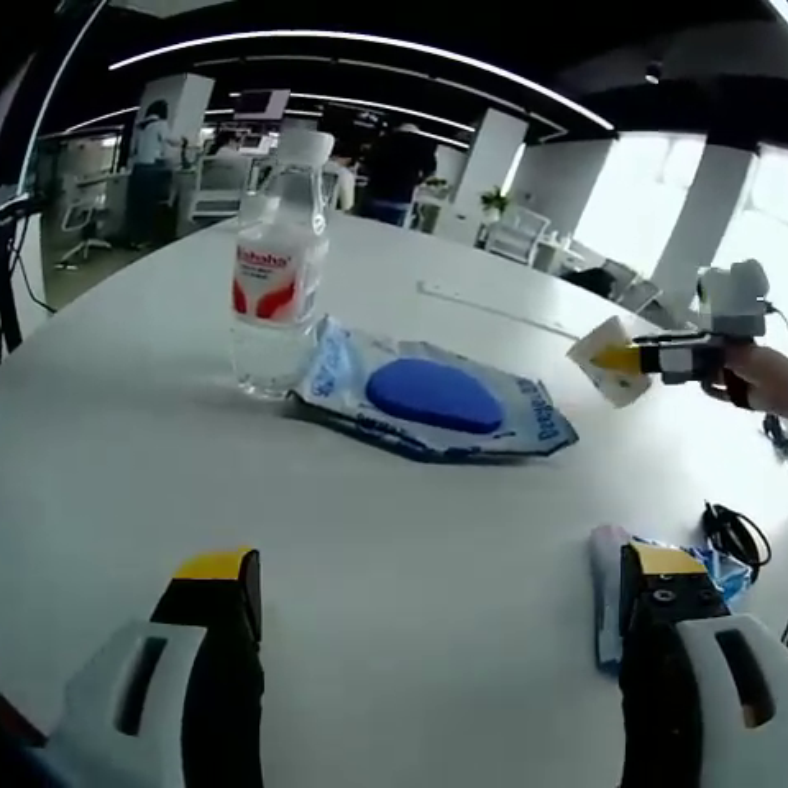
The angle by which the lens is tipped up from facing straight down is 55 degrees.
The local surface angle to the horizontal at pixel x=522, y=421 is 12 degrees.
